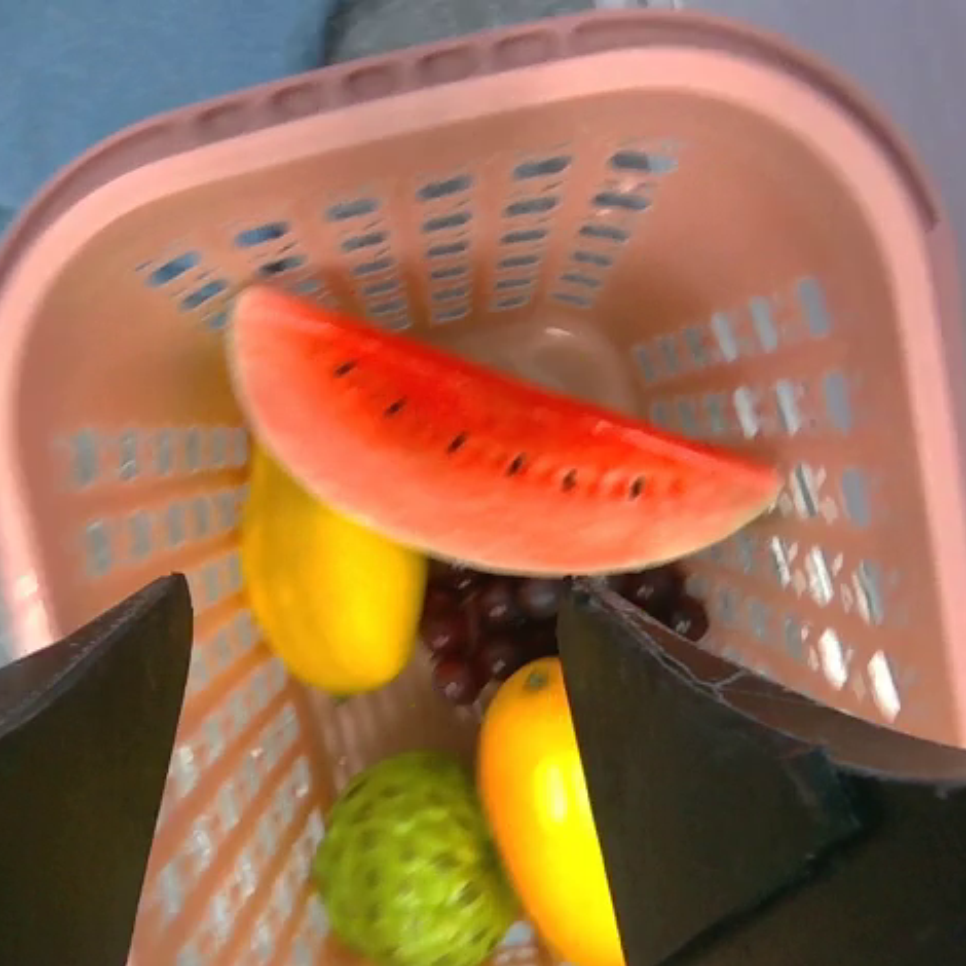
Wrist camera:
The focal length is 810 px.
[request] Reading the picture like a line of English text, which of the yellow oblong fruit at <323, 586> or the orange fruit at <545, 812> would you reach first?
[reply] the yellow oblong fruit
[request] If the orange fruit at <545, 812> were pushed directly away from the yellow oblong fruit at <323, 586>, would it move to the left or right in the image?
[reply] right
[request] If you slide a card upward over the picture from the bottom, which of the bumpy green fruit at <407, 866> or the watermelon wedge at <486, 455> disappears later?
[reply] the watermelon wedge
